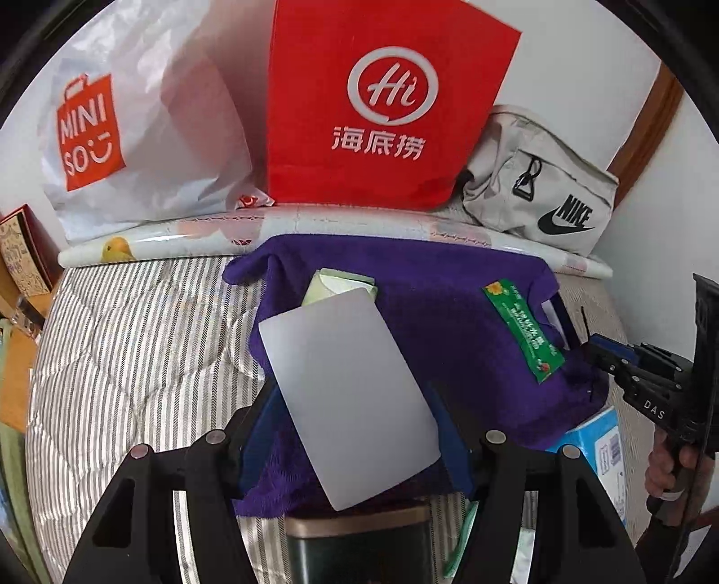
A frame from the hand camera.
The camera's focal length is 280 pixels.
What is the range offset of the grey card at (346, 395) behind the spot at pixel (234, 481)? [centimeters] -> 4.0 cm
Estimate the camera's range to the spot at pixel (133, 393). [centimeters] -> 16.5 cm
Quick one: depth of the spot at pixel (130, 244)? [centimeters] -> 19.6 cm
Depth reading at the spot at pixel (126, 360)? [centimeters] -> 17.5 cm
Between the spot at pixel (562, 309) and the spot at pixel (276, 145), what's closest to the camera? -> the spot at pixel (276, 145)
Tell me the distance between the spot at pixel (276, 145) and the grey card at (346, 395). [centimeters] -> 25.1 cm
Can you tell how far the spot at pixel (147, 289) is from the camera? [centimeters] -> 21.1 cm
